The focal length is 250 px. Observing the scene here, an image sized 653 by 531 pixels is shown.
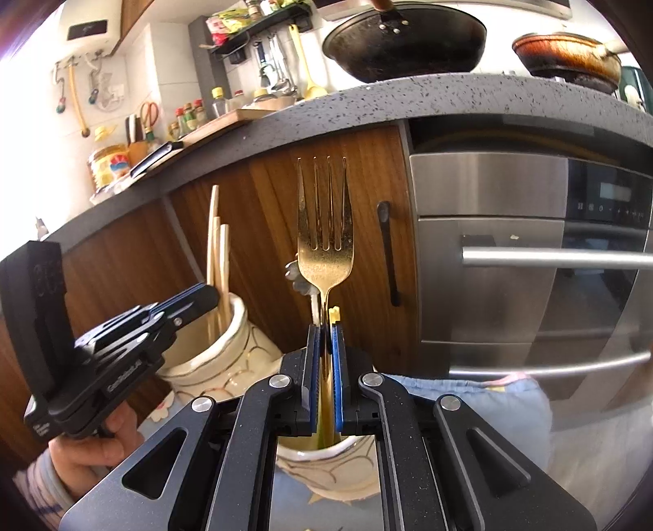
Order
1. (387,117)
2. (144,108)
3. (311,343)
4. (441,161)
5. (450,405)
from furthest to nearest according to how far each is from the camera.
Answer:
(144,108), (441,161), (387,117), (311,343), (450,405)

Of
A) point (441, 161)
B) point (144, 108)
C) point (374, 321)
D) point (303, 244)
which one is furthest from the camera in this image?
point (144, 108)

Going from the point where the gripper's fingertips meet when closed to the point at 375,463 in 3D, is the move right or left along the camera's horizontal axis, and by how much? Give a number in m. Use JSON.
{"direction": "right", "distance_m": 0.028}

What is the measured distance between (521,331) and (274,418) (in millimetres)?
399

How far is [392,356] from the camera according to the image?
43.6 cm

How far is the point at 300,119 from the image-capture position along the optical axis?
24.4 centimetres

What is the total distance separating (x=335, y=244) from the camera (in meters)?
0.131

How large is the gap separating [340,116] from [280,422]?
265 mm

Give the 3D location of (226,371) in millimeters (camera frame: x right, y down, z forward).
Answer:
(-61, 62, 137)

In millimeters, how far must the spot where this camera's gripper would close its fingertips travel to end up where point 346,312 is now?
292

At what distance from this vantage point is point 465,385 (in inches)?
8.50

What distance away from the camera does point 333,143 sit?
0.275 meters

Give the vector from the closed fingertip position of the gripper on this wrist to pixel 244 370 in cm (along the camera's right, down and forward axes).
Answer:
(-5.3, 2.7, 1.5)

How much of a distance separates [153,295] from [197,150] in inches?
12.15

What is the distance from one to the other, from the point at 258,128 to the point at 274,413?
12.02 inches

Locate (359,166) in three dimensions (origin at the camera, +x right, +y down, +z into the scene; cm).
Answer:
(3.9, -12.3, 28.0)

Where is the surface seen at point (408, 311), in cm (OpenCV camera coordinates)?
(12.4, 6.3, 36.5)

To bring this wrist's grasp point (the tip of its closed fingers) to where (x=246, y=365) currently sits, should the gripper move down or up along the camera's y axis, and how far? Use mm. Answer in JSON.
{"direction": "down", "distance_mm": 24}

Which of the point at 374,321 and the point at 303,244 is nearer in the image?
the point at 303,244

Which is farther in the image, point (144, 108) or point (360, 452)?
point (144, 108)

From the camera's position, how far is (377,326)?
0.407 meters

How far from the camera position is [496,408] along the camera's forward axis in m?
0.175

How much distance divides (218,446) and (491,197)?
31.3 cm

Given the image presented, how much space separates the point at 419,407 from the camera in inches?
2.82

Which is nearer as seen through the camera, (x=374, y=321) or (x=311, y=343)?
(x=311, y=343)

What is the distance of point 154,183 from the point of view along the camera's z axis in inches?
15.51

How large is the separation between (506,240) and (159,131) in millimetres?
1047
